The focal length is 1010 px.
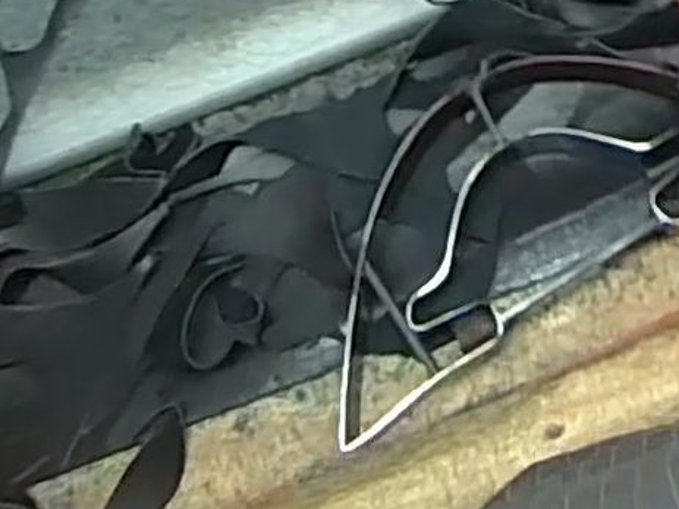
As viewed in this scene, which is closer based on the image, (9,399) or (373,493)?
(373,493)

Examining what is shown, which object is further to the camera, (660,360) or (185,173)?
(185,173)

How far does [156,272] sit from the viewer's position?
1.739 feet

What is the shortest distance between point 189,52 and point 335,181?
9.4 centimetres

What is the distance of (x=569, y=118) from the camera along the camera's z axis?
0.504m

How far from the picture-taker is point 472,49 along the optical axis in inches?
19.68

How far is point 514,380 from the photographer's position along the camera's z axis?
49.8cm

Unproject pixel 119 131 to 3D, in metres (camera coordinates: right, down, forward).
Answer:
(-0.102, -0.061, 0.513)

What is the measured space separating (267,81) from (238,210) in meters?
0.069

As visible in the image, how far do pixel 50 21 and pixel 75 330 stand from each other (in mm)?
151

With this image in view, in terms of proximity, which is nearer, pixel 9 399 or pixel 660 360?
pixel 660 360

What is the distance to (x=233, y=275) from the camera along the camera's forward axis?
526 mm

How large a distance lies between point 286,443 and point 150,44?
0.669 feet

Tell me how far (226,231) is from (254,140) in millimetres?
48

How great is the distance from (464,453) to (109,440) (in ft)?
0.561

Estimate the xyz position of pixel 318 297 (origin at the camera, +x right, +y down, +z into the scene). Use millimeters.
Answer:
(-8, 20, 522)

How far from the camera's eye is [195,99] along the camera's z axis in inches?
20.06

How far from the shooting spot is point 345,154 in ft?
1.705

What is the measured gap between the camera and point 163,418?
0.520 metres

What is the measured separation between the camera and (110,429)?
52.7cm

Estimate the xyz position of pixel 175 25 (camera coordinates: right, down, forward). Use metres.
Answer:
(-0.077, -0.112, 0.507)
